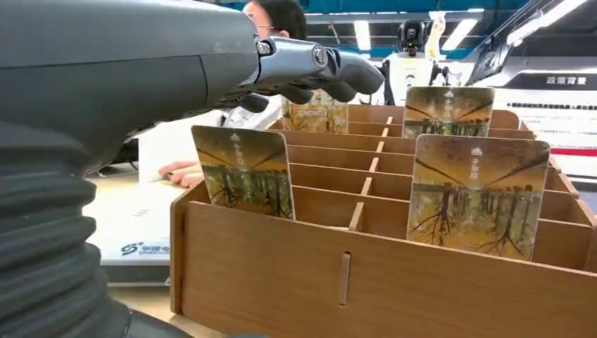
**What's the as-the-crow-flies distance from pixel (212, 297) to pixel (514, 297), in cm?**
14.6 centimetres.

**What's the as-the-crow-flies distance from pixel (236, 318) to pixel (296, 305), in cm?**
4.0 centimetres.

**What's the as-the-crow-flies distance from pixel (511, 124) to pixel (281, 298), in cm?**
20.3 centimetres.

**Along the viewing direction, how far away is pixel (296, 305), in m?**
0.150 metres.

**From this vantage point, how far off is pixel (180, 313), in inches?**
7.2 inches.

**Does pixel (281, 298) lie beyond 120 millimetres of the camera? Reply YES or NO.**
YES.

